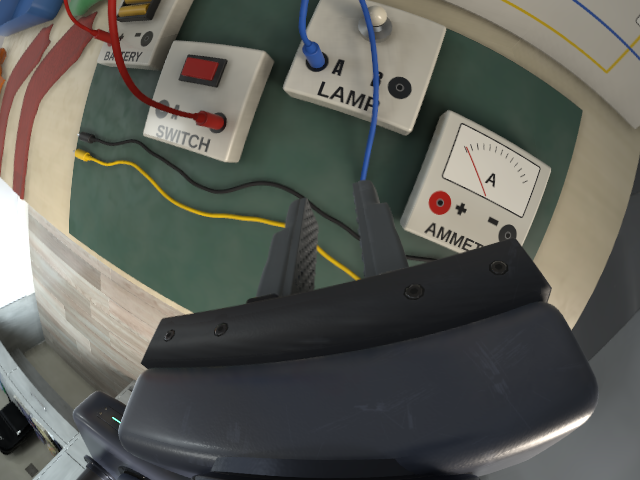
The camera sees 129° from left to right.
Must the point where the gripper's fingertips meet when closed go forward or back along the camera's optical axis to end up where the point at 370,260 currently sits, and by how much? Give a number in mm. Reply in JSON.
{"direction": "back", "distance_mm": 61}

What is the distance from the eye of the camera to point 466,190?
193mm

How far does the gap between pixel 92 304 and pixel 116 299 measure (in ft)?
1.04

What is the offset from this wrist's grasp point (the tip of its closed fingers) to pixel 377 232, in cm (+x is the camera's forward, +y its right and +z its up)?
(-5.1, 1.3, -1.6)

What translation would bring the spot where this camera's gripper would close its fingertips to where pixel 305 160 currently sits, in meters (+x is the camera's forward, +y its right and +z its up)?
(0.079, -0.020, 0.048)

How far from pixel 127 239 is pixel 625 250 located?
1044 millimetres

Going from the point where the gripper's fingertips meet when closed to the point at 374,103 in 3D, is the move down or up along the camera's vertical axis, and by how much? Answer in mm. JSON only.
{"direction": "up", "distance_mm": 75}

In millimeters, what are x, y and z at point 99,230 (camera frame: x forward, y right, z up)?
(294, -289, 12)

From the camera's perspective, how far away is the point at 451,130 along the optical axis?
7.27 inches

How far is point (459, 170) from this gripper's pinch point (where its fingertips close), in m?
0.11

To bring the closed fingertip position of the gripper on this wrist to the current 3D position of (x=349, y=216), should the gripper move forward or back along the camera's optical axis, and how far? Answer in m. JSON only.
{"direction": "forward", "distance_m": 0.084}

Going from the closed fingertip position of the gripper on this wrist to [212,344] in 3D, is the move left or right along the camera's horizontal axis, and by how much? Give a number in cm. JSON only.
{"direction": "left", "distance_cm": 3.6}

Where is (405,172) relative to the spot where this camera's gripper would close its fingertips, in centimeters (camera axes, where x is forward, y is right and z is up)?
(6.8, 6.2, 3.7)

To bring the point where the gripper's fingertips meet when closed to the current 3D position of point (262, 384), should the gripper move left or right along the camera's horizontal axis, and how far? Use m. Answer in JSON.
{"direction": "left", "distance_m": 0.020}

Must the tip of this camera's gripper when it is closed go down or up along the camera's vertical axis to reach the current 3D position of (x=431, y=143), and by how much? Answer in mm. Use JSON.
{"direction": "up", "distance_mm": 58}

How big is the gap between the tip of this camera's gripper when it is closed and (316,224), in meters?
0.01

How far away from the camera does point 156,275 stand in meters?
0.29

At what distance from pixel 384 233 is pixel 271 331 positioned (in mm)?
56

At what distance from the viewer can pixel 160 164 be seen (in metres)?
0.26

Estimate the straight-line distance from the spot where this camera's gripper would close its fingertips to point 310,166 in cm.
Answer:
9.2
